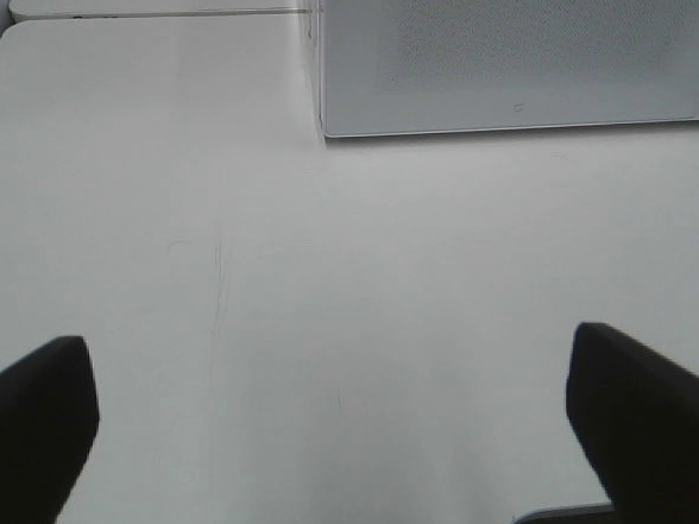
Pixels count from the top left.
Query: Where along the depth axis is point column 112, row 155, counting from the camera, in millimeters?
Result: 520 millimeters.
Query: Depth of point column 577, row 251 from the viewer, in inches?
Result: 18.0 inches.
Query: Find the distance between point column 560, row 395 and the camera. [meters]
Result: 0.386 meters.
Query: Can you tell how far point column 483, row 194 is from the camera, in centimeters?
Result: 49.5 centimeters.
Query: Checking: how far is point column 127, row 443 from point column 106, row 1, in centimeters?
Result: 55.7 centimeters.
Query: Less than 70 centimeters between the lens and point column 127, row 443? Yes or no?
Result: Yes.
